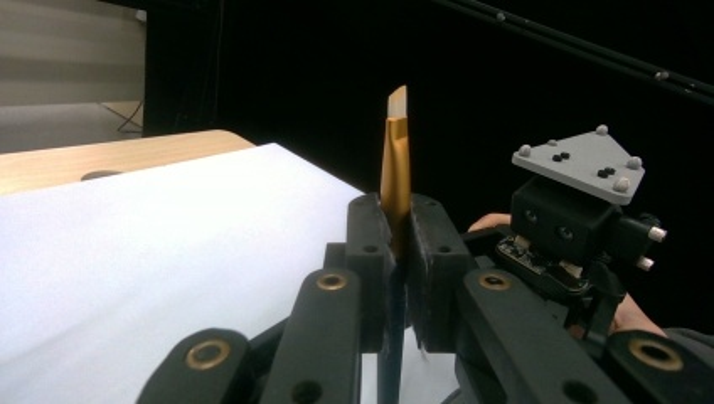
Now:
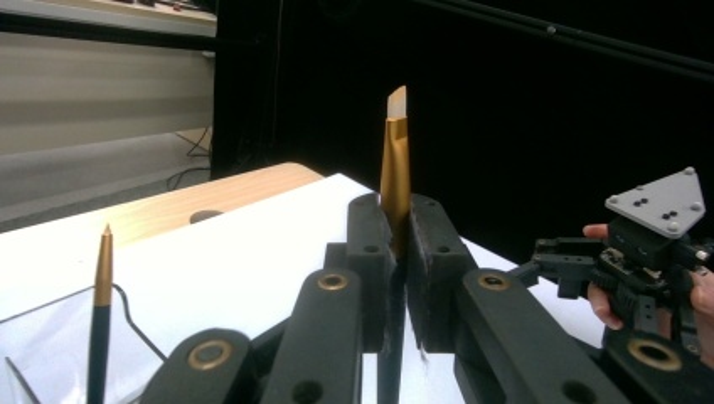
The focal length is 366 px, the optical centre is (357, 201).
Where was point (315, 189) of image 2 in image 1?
[245, 157]
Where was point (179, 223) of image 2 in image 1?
[66, 180]
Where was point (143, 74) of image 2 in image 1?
[61, 33]
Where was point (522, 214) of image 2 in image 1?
[466, 201]
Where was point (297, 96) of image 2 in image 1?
[241, 71]
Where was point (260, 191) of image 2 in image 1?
[178, 155]
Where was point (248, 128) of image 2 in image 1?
[185, 102]
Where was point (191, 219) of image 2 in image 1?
[82, 177]
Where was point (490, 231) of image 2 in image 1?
hidden
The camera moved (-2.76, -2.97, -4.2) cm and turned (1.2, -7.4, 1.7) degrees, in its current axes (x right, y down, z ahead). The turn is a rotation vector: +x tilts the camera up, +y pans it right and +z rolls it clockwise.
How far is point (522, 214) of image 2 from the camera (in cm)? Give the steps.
Match in image 1: (466, 201)
Lens distortion: small
Corrected for the turn = (466, 201) rotated by (-1.2, 7.4, -1.7) degrees = (520, 205)
Parallax in y = 205 − 214 = -9 px, too small to triangulate
Depth ≈ 113.4 cm
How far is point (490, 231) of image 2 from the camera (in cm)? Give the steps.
Match in image 1: hidden, so can't triangulate
Depth ≈ 120.8 cm
